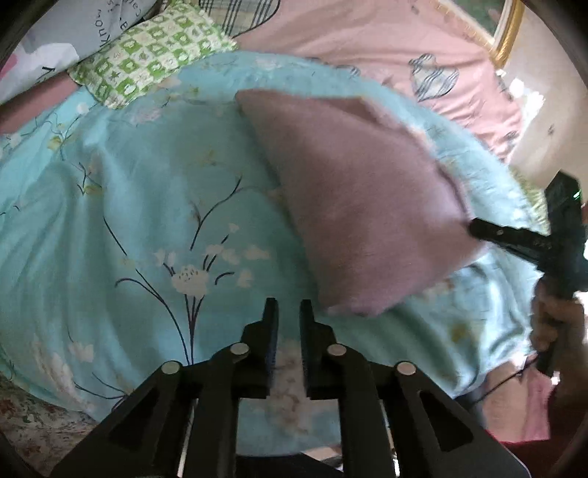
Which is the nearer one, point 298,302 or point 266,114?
point 298,302

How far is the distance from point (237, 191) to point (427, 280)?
0.537ft

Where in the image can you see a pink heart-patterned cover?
[386, 48]

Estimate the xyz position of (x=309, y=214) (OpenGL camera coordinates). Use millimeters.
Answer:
(13, 21, -146)

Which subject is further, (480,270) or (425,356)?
(480,270)

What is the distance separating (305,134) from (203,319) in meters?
0.158

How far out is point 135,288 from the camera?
0.377 feet

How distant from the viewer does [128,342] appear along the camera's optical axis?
101mm

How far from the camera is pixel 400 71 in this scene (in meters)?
0.463

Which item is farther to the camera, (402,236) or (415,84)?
(415,84)

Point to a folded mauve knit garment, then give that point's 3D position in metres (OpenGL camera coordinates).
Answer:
(367, 205), at (0.051, 0.027, -0.141)

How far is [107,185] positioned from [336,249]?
0.634ft

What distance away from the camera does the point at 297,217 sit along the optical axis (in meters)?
0.154

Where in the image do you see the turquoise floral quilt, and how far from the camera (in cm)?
(128,220), 13.3 cm

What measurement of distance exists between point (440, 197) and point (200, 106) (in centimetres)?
33.1

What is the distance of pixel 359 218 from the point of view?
0.449 ft

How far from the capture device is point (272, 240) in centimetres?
16.3

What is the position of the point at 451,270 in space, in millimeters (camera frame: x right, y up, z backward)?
(128, -19, -147)

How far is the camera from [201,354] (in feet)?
0.373

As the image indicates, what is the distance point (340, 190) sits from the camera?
0.144 m

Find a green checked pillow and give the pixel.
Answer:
[146,62]
